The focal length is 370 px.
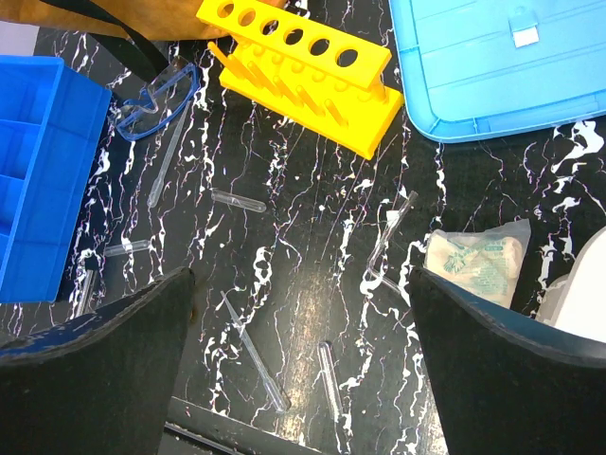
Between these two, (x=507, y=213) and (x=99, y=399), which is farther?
(x=507, y=213)

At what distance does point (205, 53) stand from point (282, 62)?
136mm

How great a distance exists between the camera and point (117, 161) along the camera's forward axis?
54.8cm

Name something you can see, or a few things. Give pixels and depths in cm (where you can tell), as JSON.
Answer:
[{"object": "pipette", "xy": [251, 355], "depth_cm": 42.6}, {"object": "short clear tube", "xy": [327, 366]}, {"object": "white bin", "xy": [582, 303], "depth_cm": 17.9}, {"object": "pale green glove", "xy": [473, 261], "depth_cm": 33.0}]

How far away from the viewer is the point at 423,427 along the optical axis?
13.88 inches

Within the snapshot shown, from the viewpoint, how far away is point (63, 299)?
55.0 cm

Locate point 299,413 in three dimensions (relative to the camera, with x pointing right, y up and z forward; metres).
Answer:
(-0.008, -0.196, 0.398)

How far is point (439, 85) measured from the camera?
1.260ft

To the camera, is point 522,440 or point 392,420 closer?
point 522,440

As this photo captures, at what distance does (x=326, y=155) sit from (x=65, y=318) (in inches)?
17.78

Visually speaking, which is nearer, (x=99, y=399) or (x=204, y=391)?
(x=99, y=399)

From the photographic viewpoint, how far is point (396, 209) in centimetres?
39.0

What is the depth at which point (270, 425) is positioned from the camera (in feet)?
1.340

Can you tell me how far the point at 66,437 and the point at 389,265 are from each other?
0.341 m

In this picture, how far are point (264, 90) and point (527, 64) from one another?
284 mm

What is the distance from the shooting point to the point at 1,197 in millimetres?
620

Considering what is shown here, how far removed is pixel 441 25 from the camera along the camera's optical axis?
15.41 inches

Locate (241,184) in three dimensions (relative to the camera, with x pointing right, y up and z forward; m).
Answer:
(-0.081, 0.059, 0.464)
